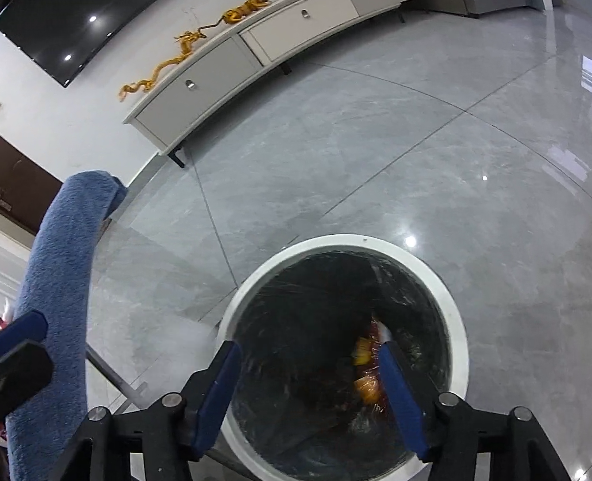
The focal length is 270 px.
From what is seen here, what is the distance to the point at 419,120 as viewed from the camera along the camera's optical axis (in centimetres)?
66.5

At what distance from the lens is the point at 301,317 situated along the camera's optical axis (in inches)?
12.98

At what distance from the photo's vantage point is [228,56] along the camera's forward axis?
3.284 ft

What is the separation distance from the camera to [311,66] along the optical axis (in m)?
1.203

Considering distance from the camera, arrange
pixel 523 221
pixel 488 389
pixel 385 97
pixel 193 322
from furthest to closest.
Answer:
pixel 385 97, pixel 193 322, pixel 523 221, pixel 488 389

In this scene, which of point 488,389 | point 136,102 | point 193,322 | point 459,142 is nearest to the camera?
point 488,389

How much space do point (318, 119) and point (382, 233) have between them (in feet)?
1.781

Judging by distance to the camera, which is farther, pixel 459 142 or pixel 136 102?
pixel 136 102

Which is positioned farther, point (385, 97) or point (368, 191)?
point (385, 97)

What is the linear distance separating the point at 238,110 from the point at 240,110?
0.019m

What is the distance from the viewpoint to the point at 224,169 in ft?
3.342

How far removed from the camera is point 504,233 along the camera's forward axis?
0.412 metres

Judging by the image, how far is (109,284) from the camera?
3.729 ft

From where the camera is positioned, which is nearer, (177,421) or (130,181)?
(177,421)

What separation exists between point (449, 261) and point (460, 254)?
0.028 meters

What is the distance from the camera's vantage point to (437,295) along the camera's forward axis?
0.190 m

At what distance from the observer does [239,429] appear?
21.6cm

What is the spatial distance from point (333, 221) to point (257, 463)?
0.517 m

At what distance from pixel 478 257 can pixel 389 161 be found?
329 millimetres

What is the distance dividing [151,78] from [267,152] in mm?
796

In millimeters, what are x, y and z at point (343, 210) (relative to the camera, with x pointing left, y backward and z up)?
(-109, -625, 70)

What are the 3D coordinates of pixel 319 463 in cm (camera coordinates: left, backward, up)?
(-2.1, -19.9, -21.6)

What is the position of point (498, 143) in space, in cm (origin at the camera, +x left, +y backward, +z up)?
(-49.1, -50.6, 26.3)
